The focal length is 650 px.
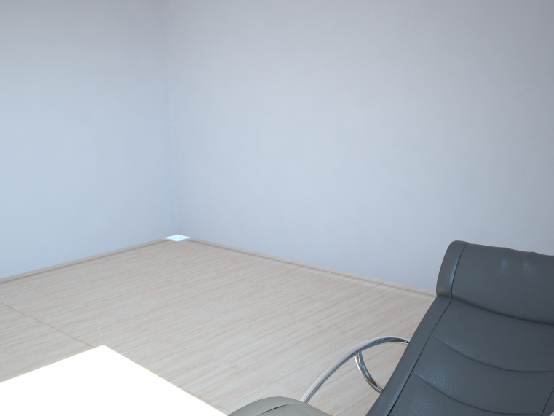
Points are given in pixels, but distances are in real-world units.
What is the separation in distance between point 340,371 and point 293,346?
1.52 feet

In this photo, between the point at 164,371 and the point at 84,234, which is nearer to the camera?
the point at 164,371

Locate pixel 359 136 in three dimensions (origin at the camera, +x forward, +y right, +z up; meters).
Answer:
(5.37, 0.68, 0.59)

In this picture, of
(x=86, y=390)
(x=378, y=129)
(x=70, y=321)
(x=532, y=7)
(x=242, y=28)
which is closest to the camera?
(x=86, y=390)

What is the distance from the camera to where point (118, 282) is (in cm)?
565

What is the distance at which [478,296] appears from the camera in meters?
2.88

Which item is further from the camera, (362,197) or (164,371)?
(362,197)

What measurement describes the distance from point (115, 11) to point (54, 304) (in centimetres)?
294

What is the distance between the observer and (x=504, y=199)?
4656 millimetres

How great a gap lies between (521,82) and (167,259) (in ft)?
11.8

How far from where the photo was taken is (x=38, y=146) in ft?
19.0

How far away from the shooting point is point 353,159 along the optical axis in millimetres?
5451

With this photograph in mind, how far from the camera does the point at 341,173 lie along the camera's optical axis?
5.55 metres

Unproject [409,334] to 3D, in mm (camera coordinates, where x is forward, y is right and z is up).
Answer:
(4430, 891, -849)

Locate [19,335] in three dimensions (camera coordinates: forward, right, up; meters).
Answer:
(4.49, -1.82, -0.90)

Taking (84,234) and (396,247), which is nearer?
(396,247)

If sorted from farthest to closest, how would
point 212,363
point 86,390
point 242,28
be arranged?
point 242,28 → point 212,363 → point 86,390

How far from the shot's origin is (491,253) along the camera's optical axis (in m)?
2.92

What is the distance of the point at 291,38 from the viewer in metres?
5.67

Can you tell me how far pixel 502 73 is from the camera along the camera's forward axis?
4.51 m

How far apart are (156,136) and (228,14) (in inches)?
60.1

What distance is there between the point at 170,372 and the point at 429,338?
68.8 inches

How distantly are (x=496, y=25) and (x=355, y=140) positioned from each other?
144cm
